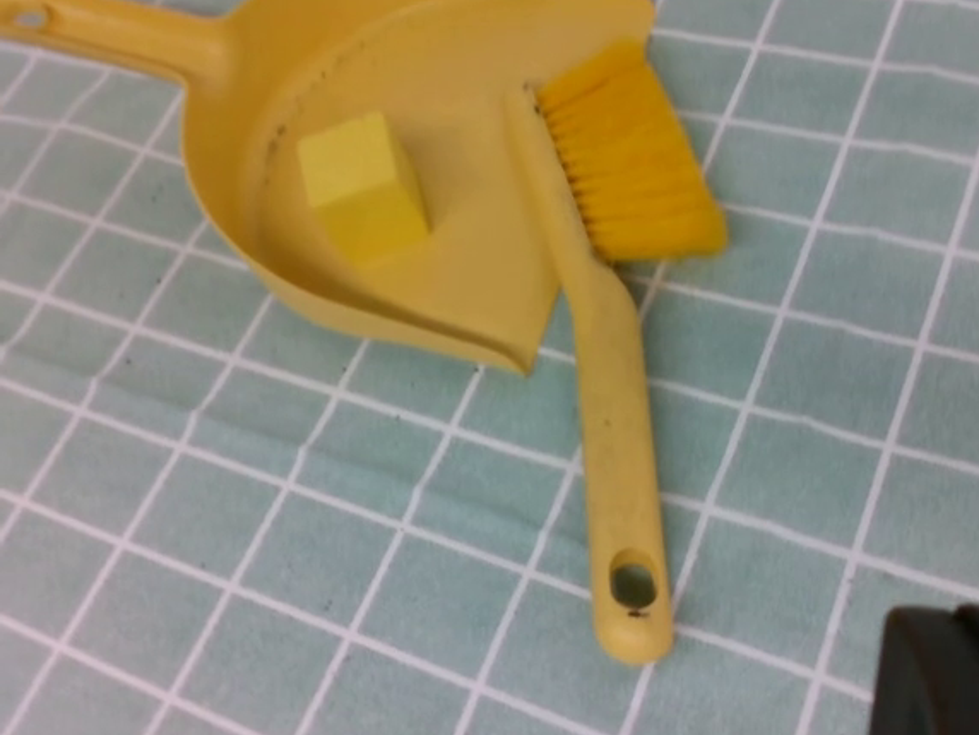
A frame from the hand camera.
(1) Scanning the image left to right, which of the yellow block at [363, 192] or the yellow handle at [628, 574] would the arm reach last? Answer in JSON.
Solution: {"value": "the yellow handle"}
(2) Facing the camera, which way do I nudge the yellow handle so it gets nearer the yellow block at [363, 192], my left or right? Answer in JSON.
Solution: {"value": "right"}
